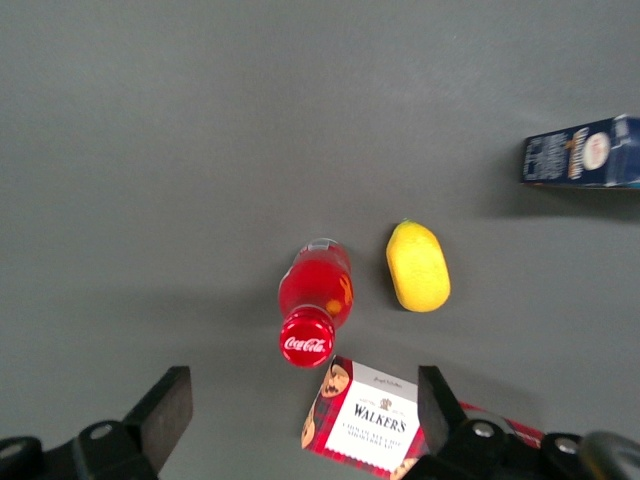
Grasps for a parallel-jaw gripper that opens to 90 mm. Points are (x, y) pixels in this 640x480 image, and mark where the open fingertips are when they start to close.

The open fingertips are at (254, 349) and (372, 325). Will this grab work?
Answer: Yes

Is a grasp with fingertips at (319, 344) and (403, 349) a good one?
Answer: No

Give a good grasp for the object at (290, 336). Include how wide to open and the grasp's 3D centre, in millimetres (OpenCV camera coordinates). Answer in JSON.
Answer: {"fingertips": [[266, 316], [351, 328]], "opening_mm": 50, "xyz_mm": [-9, 48, 226]}

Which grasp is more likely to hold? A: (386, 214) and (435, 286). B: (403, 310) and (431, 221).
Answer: B

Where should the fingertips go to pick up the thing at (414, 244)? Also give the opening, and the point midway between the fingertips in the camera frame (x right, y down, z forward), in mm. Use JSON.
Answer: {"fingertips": [[377, 274], [449, 254]], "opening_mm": 70, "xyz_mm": [85, 23, 369]}

